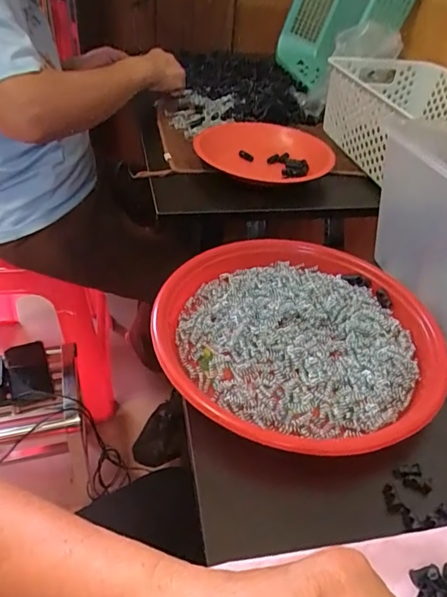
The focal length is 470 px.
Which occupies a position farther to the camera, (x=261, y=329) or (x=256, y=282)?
(x=256, y=282)

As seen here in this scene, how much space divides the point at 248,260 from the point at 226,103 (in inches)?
19.47

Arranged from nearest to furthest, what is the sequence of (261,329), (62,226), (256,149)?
(261,329), (256,149), (62,226)

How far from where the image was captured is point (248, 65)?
101.7 cm

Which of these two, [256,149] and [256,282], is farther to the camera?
[256,149]

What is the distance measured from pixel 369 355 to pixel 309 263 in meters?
0.132

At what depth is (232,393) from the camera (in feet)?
1.150

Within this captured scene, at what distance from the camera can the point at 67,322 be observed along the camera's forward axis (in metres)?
1.077

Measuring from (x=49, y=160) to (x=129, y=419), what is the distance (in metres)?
0.672

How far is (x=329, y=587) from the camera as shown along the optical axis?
0.626 feet

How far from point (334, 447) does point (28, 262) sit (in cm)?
74.4

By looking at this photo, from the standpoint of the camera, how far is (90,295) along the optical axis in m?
1.214

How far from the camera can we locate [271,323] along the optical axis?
401 millimetres

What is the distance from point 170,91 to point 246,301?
538 mm

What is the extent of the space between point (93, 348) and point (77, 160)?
468 mm

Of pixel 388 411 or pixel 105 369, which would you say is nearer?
pixel 388 411

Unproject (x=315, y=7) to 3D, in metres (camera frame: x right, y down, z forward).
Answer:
(0.221, -0.700, 1.121)

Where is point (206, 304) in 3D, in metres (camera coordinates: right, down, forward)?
(-0.015, 0.006, 0.421)

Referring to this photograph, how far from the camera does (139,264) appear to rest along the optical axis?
0.911 metres

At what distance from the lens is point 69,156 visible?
84.8 centimetres

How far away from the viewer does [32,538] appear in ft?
0.820

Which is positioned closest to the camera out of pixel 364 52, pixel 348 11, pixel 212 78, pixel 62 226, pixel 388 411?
pixel 388 411

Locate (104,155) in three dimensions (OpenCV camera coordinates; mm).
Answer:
(-264, -317, 1029)
